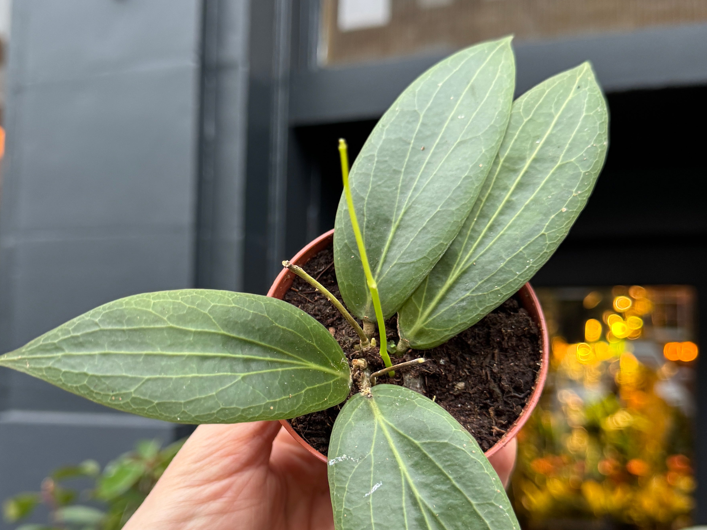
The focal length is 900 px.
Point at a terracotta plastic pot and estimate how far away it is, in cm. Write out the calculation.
Pixel: (521, 294)
Endpoints: (272, 287), (544, 378)
Size in pixels = sqrt((544 - 272)^2 + (378 - 287)^2) = 287 px
Real size ≈ 9.3 cm
Depth = focal length * real size / size in pixels = 900 * 9.3 / 287 = 29.2 cm
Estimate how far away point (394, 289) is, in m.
0.271
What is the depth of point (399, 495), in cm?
24.3
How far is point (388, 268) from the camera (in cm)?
27.2
